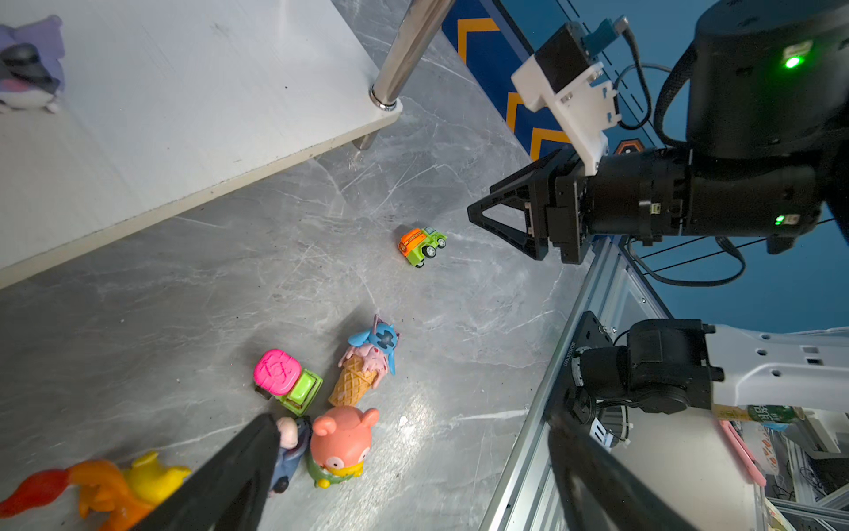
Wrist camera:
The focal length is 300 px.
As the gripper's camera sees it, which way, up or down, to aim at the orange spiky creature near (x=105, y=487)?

down

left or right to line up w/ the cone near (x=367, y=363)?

left

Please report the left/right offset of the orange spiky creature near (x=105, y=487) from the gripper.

15.1 cm to the left

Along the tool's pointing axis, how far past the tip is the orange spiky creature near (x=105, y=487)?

2.4 cm

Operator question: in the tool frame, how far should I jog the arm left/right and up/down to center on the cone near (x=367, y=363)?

3.6 cm to the left; 9.1 cm down

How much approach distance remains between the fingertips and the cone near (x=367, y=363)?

11.9 cm

